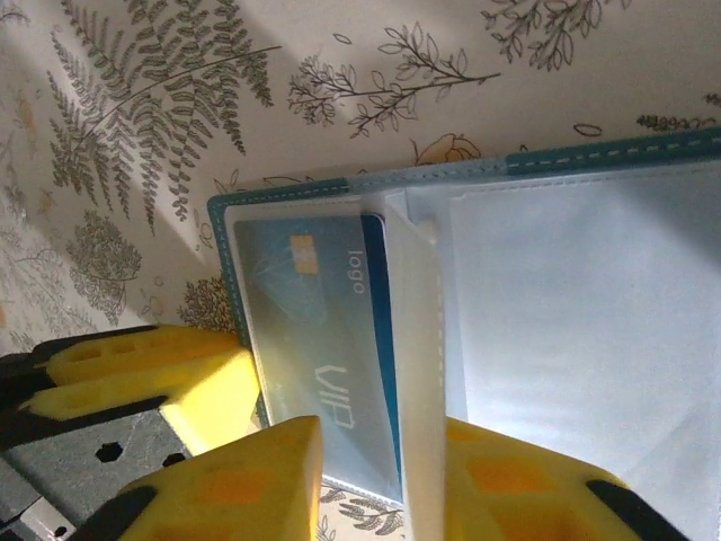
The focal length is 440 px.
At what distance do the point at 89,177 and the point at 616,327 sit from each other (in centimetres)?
21.4

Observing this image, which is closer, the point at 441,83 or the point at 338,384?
the point at 441,83

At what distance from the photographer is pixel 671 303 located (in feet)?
0.260

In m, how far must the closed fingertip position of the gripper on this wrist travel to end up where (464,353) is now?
0.031

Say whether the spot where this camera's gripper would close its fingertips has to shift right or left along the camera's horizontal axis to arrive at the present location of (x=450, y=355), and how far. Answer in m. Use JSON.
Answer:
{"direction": "right", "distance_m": 0.020}

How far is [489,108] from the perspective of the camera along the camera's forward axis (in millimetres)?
96

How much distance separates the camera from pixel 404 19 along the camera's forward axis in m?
0.101

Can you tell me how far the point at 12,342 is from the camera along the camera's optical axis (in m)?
0.324

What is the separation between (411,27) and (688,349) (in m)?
0.089

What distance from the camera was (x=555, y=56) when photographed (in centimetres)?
8.7

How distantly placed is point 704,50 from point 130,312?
22.7 centimetres

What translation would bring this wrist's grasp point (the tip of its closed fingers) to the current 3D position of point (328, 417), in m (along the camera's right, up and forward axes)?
(-0.012, -0.010, 0.042)

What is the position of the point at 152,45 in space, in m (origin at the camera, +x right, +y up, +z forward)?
(-0.073, 0.078, 0.151)

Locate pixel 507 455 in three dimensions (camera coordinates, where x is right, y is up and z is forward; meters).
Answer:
(0.024, -0.030, 0.072)

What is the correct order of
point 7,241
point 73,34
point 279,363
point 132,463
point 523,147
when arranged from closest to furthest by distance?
point 523,147 < point 132,463 < point 279,363 < point 73,34 < point 7,241

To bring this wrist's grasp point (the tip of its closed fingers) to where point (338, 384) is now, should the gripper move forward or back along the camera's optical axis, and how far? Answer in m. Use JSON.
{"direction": "forward", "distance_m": 0.036}

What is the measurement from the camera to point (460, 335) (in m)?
0.106

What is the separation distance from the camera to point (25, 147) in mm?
226

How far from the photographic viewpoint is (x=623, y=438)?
0.092 meters

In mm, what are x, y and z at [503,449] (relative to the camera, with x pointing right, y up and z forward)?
(23, -30, 73)

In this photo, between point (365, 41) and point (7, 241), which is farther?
point (7, 241)

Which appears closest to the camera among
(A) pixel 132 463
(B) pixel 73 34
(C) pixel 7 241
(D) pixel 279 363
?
(A) pixel 132 463

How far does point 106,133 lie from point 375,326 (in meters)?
0.147

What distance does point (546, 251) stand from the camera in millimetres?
88

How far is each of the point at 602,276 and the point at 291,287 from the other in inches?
3.18

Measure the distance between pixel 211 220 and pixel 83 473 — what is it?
82mm

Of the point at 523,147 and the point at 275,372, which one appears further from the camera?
the point at 275,372
